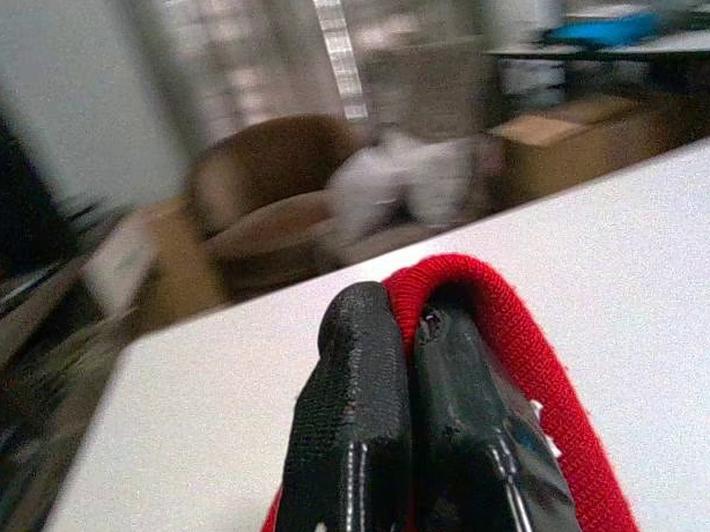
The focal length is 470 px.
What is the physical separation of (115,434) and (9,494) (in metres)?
0.599

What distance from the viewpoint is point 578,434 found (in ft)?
0.274

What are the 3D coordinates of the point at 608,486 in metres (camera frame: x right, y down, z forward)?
(0.045, 0.039, 0.083)

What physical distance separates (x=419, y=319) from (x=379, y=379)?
0.019 metres

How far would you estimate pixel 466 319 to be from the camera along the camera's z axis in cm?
7.7

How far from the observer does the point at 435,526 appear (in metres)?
0.060

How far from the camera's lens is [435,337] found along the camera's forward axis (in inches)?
2.83

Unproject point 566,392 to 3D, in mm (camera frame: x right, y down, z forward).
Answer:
(39, 23, 86)

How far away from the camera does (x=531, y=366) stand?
0.085 metres

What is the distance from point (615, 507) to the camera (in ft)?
0.267

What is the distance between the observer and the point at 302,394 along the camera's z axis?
0.069m

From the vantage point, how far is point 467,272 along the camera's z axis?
86 mm

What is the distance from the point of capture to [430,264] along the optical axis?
8.5 centimetres

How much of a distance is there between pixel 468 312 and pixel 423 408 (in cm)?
2.6

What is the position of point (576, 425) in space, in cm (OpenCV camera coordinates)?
(4.0, 2.9, 8.4)
